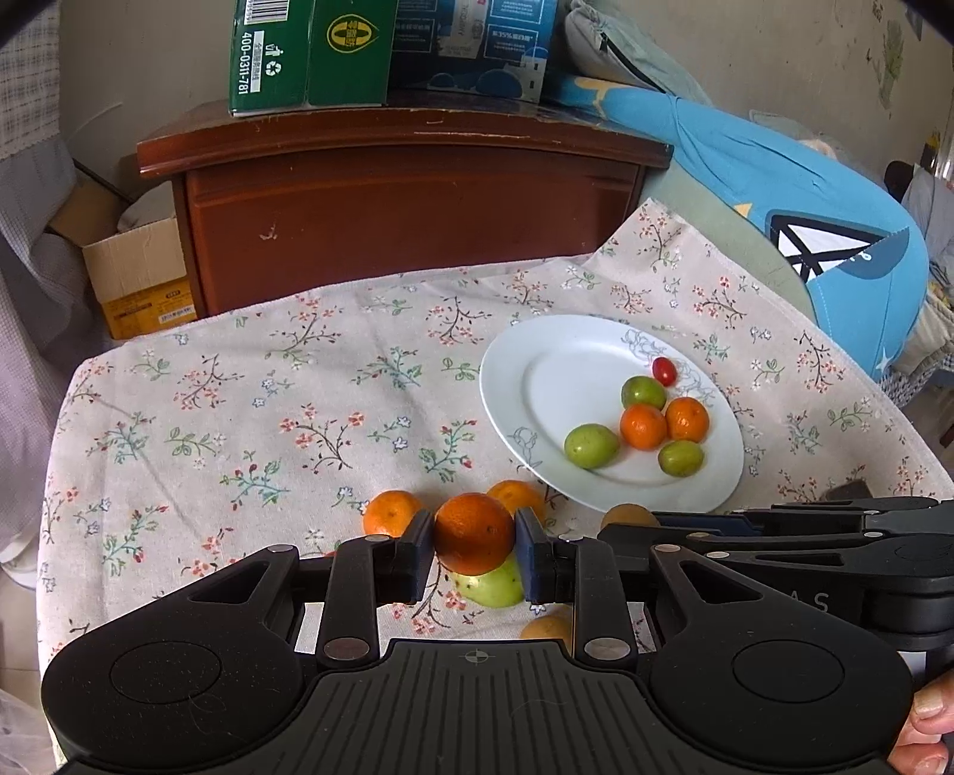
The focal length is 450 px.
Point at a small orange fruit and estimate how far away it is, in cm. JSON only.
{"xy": [641, 423], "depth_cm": 27.5}
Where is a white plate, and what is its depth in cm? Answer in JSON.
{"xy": [554, 372], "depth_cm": 33.2}
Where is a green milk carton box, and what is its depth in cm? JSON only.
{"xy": [299, 55], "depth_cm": 21.0}
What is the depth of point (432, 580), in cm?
21.1
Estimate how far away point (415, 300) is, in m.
0.364
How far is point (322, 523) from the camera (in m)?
0.224
